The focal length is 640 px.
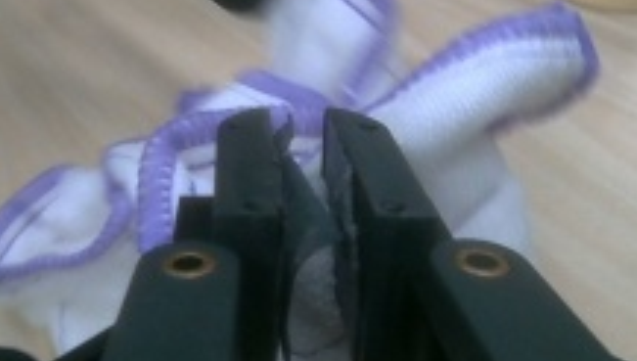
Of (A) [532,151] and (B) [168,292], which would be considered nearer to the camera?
(B) [168,292]

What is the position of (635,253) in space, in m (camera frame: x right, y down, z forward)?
(0.095, 0.022, 0.210)

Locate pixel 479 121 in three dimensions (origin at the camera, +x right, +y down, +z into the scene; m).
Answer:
(0.032, -0.012, 0.134)

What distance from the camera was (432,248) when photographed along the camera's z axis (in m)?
0.077

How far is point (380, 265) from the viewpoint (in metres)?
0.078

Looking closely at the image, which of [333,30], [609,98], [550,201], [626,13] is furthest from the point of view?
[626,13]

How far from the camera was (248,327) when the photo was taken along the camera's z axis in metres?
0.079

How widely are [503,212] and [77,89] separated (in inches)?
7.68

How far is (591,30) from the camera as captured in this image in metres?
0.272

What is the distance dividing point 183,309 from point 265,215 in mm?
18

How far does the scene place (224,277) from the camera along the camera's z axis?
2.66 inches

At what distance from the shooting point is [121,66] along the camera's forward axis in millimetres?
282

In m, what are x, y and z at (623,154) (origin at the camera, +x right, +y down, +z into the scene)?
(0.103, -0.010, 0.234)

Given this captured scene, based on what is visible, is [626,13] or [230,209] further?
[626,13]

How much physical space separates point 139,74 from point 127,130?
0.109 ft

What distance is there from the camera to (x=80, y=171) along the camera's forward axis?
21.4cm

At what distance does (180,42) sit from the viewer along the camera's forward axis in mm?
289

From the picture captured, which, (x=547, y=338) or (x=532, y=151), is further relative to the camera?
(x=532, y=151)

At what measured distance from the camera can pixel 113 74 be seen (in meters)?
0.278

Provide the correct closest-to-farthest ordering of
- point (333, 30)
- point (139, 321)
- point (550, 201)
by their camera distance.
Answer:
point (139, 321)
point (333, 30)
point (550, 201)

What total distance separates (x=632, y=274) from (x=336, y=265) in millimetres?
148

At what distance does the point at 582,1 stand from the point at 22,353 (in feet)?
0.910
